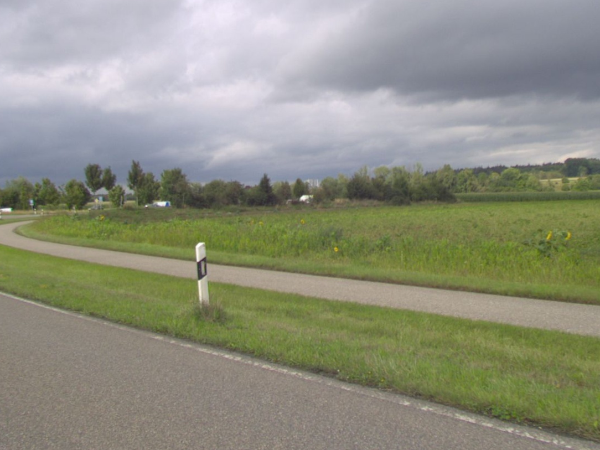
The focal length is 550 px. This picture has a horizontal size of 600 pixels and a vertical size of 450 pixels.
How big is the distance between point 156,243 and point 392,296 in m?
13.5

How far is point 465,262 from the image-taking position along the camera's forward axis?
13126 millimetres

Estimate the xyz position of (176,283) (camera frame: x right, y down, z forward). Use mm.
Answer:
(-2846, 1315, 12832)

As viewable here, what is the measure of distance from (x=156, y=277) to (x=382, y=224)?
34567 millimetres

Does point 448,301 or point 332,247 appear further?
point 332,247

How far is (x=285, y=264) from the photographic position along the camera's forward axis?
631 inches

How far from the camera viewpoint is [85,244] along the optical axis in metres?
27.5

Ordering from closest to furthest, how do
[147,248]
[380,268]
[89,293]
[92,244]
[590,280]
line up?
[590,280] < [89,293] < [380,268] < [147,248] < [92,244]

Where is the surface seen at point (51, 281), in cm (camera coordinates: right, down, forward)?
(-619, 137, 1374)

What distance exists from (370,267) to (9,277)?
30.1 feet

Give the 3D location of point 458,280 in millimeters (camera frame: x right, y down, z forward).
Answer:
(3456, 1170, 12140)

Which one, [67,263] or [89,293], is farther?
[67,263]

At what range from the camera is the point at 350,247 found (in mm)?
17786

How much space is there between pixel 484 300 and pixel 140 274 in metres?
9.32

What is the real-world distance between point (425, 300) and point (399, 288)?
1.65m

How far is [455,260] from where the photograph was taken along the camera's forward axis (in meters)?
13.3

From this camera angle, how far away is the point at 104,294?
11.2m

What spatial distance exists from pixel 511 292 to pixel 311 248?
7.62 meters

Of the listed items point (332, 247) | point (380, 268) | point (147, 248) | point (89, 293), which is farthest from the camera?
point (147, 248)

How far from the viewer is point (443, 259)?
13128 mm

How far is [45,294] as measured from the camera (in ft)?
34.9

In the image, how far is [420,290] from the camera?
11.3 meters
